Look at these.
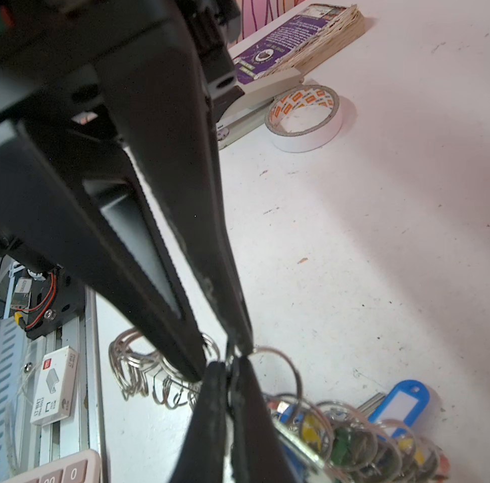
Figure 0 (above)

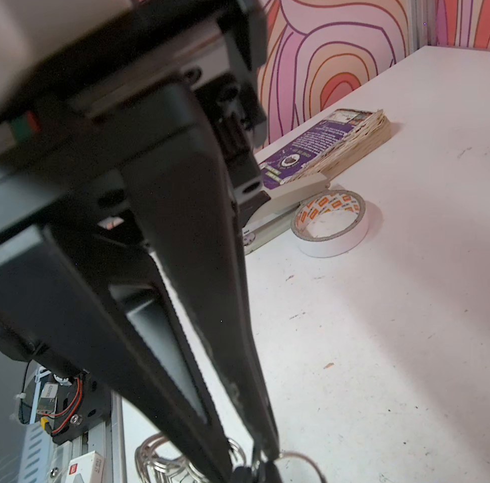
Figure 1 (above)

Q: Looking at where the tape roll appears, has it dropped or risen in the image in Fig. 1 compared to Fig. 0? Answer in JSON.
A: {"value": "dropped"}
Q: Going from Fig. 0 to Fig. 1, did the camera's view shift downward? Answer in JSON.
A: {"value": "no"}
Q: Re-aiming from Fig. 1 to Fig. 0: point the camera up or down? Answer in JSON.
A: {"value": "down"}
